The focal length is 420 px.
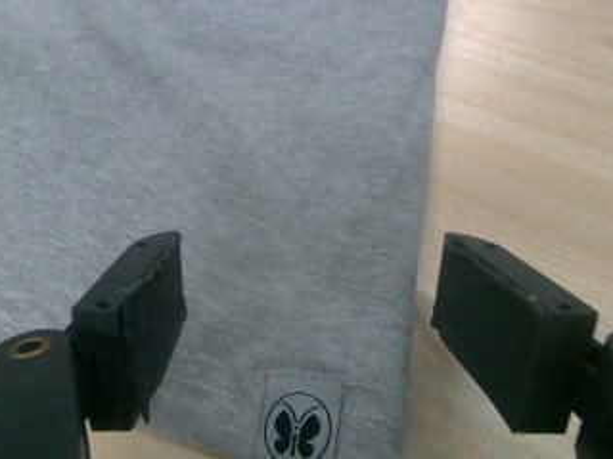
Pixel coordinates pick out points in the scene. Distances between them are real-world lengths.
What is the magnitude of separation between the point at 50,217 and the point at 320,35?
124 mm

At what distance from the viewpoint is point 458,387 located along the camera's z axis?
0.11m

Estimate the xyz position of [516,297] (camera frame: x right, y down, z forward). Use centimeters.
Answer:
(3.4, 1.1, 7.1)

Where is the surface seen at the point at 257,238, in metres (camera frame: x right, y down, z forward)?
(-0.015, 0.003, 0.130)

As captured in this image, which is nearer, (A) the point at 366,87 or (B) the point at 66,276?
(B) the point at 66,276

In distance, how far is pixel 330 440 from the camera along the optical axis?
10.0 cm

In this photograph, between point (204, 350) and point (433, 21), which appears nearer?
point (204, 350)

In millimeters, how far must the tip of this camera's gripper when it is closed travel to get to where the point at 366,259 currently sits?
23

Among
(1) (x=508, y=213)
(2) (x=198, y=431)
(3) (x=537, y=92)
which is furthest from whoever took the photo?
(3) (x=537, y=92)

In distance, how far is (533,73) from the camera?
0.16 meters

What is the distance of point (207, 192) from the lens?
13.8 cm

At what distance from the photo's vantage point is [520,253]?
128 millimetres

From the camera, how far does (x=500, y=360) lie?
75mm

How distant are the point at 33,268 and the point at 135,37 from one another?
10.4 centimetres

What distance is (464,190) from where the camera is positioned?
138 millimetres

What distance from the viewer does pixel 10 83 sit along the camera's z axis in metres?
0.16

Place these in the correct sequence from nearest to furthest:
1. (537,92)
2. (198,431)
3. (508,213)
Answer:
(198,431) < (508,213) < (537,92)

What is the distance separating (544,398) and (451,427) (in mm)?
44

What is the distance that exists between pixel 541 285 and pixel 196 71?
0.464 ft

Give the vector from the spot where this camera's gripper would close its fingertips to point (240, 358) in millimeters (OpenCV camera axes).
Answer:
(-17, 29, 1)

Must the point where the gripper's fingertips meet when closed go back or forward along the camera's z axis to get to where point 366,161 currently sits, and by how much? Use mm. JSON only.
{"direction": "forward", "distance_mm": 30}

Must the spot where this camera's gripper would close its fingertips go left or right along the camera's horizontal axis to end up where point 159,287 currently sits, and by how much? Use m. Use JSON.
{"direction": "left", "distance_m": 0.027}

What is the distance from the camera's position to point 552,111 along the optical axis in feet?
0.50

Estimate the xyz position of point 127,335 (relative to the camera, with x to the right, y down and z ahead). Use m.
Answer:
(-0.028, 0.017, 0.063)

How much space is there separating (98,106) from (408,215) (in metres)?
0.12

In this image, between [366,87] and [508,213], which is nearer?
[508,213]

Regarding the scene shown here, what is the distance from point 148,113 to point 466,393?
5.48 inches
